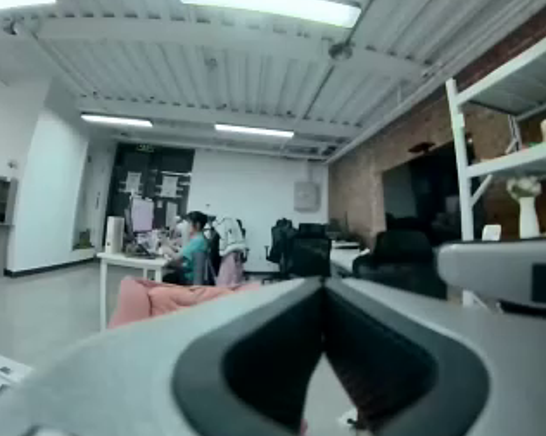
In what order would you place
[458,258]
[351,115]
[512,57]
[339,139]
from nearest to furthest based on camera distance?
[458,258] → [512,57] → [351,115] → [339,139]

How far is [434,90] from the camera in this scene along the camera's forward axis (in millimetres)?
2152

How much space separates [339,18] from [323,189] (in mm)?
4291

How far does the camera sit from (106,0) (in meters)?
1.673

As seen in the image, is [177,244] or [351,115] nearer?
[177,244]

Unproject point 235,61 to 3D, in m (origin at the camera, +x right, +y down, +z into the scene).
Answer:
(-0.476, -1.749, 2.623)

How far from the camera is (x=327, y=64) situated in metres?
2.525

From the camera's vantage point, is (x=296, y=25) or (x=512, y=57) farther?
(x=296, y=25)

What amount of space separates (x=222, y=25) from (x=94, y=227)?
16.952 feet

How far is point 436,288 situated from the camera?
1307mm

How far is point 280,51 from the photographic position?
2.076 meters

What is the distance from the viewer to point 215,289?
4.092 ft

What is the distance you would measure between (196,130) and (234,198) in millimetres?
1557

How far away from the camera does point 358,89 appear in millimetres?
2997

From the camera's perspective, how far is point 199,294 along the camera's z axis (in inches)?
47.49

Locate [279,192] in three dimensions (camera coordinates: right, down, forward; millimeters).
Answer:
(122, -517, 5486)

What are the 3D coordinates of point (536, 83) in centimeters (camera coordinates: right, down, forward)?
(137.9, -62.4, 82.5)

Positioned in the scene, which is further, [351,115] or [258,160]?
[258,160]

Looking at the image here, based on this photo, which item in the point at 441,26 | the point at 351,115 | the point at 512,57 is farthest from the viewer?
the point at 351,115

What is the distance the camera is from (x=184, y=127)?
4.707 meters

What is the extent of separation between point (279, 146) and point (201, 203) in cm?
199.3

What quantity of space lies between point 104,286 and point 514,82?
3.268 m

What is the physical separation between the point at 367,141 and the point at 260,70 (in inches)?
80.56
